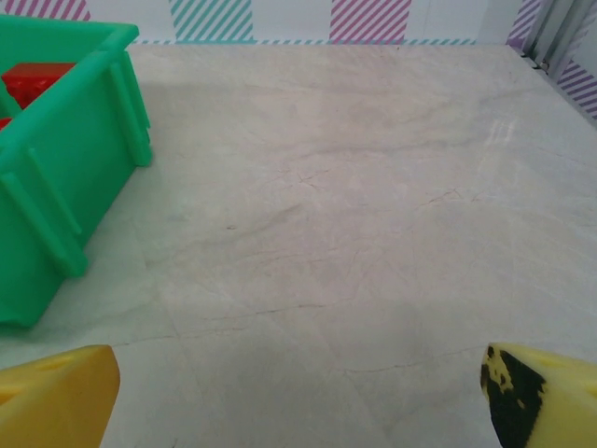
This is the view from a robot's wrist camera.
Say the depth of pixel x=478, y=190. Maybe 23.7 centimetres.
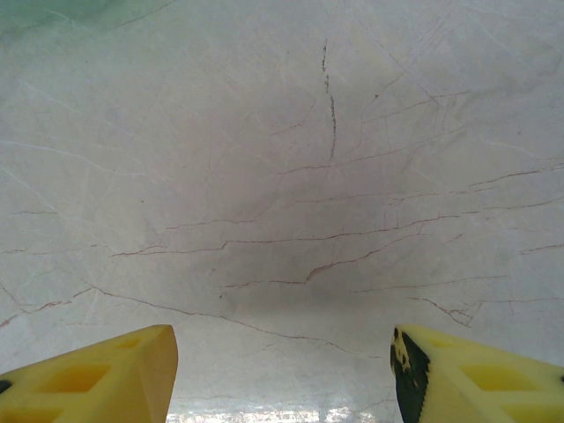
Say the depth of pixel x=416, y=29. Maybe 12.7 centimetres.
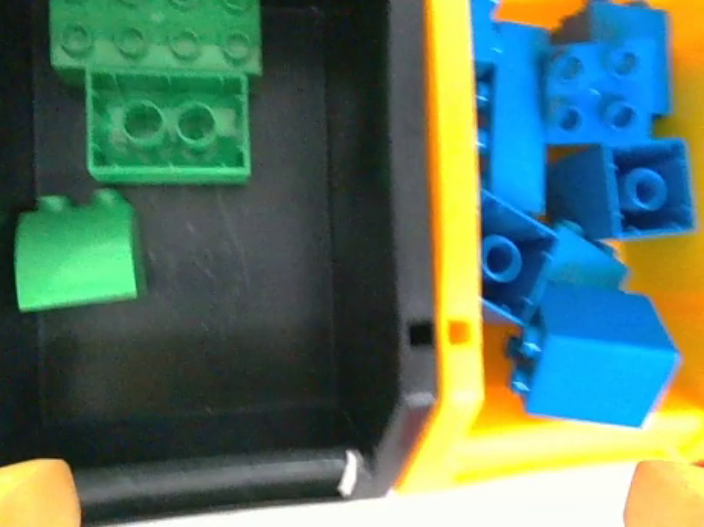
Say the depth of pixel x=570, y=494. Maybe 23.8 centimetres.
